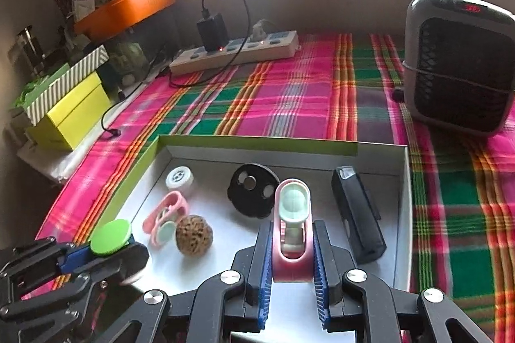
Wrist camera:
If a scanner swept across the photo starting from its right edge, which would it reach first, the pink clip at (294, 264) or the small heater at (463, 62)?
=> the small heater
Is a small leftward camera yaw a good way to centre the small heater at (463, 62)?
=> no
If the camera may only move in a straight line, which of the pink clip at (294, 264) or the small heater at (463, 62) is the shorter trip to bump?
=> the pink clip
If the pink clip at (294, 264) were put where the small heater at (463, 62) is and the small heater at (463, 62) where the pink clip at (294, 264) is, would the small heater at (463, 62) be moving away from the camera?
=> no
